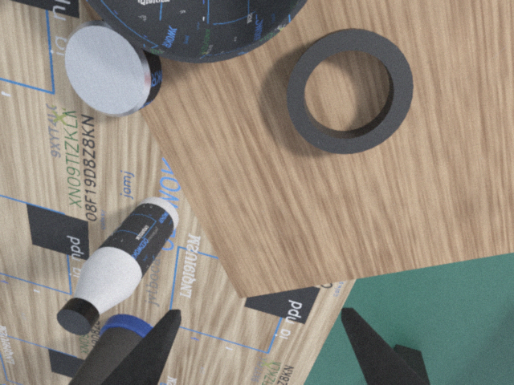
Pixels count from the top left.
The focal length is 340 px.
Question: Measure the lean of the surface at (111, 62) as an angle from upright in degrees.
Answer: 90

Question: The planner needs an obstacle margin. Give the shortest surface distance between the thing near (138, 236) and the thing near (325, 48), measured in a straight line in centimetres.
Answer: 18.3

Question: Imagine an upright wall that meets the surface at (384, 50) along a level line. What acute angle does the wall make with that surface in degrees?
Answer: 90

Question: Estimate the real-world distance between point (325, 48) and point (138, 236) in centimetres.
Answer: 25.1

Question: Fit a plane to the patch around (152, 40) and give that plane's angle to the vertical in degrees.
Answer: 10

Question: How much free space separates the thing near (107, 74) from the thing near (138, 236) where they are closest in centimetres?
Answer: 10.7

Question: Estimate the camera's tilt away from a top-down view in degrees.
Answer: 30

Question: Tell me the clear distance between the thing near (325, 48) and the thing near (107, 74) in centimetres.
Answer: 12.4

